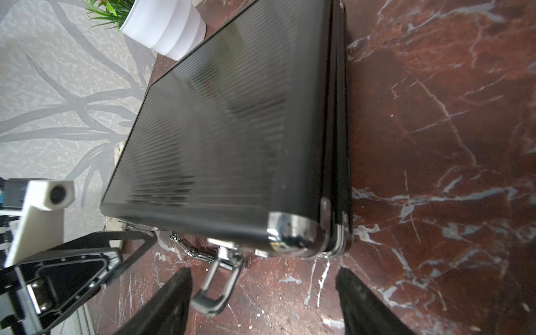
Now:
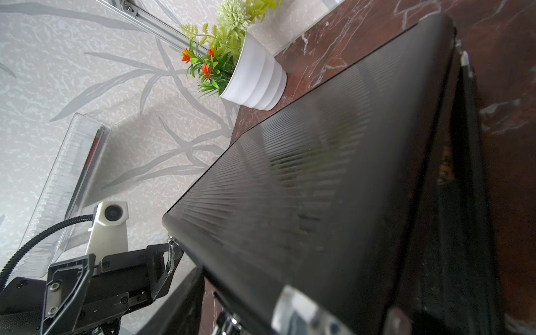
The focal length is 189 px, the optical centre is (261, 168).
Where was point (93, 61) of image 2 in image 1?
out of view
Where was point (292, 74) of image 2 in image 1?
[212, 26]
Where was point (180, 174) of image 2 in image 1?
[69, 139]
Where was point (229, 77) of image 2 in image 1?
[131, 6]
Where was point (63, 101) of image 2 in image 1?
out of view
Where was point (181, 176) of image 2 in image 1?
[71, 142]
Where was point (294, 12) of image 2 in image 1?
out of view
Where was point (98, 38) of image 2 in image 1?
out of view
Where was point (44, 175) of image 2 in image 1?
out of view
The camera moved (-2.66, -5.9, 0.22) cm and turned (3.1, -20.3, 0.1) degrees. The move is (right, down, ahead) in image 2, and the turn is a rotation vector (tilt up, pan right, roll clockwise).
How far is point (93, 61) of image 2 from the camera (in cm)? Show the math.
In image 1: out of view, so can't triangulate
Depth by eye ≈ 51.1 cm
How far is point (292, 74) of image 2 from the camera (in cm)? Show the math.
In image 1: (212, 26)
Lens distortion: small, but non-square pixels can throw off triangulation
Depth by eye ≈ 39.4 cm
